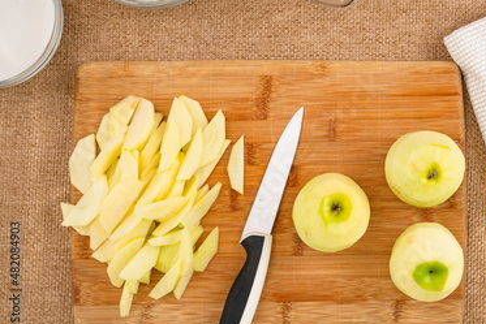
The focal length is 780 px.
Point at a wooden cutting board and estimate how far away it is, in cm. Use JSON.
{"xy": [322, 147], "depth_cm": 67.3}
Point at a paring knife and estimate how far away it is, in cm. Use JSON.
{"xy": [256, 250], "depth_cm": 65.0}
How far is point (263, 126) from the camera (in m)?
0.676
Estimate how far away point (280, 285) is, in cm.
67.1
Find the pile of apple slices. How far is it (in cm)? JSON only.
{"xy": [150, 193], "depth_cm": 64.8}
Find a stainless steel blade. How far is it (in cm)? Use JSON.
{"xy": [274, 180], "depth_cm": 66.5}
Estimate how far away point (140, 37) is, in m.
0.692
